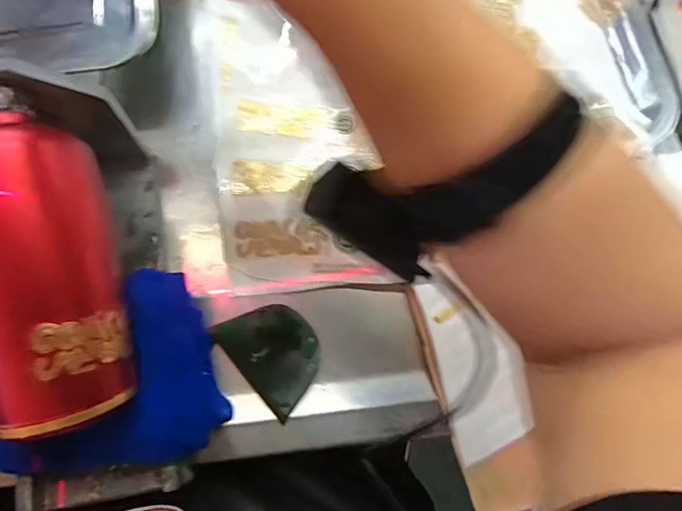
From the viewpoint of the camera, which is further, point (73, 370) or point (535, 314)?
point (73, 370)

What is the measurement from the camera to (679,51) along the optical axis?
45.3 cm

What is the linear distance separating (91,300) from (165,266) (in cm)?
8.5

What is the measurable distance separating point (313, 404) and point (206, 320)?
99 mm

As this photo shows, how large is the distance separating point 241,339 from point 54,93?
0.656 feet

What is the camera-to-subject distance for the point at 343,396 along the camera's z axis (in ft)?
1.116

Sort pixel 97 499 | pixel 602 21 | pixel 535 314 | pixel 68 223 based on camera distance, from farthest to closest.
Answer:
pixel 602 21 → pixel 97 499 → pixel 68 223 → pixel 535 314

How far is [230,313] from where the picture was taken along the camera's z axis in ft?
1.130

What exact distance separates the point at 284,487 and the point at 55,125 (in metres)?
0.278

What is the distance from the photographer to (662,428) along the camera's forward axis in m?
0.164

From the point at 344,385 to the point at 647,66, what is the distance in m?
0.355

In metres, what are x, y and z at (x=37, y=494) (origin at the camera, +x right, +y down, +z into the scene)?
(-0.194, 0.153, 0.284)

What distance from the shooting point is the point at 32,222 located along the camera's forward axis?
23.4cm

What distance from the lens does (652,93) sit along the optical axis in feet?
1.281

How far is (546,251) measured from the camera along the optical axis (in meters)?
0.163

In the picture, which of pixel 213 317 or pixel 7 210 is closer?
pixel 7 210

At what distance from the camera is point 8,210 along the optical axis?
0.225 m

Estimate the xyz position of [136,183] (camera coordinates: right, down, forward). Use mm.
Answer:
(-159, -56, 351)

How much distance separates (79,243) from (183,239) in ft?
0.349

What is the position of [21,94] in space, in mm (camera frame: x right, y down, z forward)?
(-185, -93, 256)

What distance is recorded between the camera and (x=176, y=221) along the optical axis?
1.185 ft

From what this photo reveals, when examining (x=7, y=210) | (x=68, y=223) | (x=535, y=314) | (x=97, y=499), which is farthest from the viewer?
(x=97, y=499)
